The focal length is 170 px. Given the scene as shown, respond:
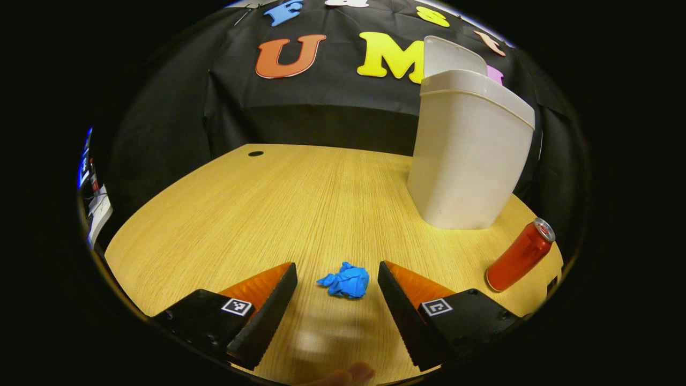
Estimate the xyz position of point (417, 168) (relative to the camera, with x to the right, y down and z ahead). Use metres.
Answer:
(0.143, -0.060, 0.292)

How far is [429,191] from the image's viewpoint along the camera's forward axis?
0.231 meters

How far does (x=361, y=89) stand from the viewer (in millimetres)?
486

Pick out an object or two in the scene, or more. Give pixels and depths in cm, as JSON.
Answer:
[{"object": "table", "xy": [257, 215], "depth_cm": 22.7}]

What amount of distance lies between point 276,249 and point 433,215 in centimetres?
22.4

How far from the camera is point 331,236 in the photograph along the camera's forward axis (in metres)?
0.208

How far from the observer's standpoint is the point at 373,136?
0.564 metres

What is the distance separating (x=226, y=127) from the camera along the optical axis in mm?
550

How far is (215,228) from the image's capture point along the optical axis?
0.189 metres

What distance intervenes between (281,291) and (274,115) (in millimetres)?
636

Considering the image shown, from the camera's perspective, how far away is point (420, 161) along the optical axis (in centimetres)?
27.4

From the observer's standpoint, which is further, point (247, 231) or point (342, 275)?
point (247, 231)

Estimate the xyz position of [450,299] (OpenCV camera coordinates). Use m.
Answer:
(0.063, 0.067, 0.065)

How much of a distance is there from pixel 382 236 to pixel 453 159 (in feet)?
0.483

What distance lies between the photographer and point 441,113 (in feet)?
0.587

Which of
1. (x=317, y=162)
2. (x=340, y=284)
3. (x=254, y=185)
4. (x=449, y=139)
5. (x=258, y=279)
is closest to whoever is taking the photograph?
(x=258, y=279)

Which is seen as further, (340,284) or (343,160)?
(343,160)

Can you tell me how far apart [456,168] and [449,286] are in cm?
16.3
